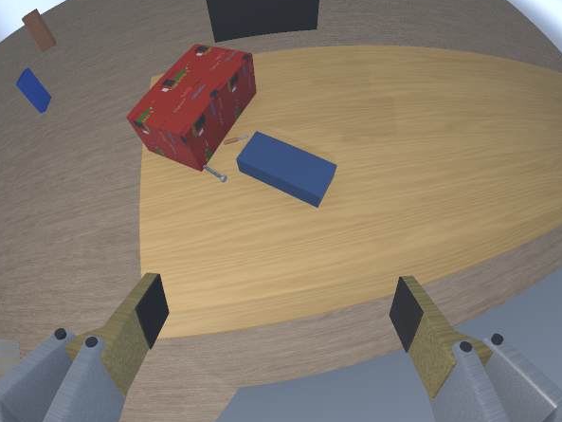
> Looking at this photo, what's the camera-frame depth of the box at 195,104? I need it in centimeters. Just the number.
36.4
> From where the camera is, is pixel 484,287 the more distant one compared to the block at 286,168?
yes
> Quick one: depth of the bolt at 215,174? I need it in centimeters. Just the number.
41.9
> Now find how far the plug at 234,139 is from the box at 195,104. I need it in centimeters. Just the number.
9.9
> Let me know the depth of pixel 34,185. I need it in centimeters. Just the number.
119.2
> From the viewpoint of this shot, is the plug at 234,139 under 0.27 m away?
no
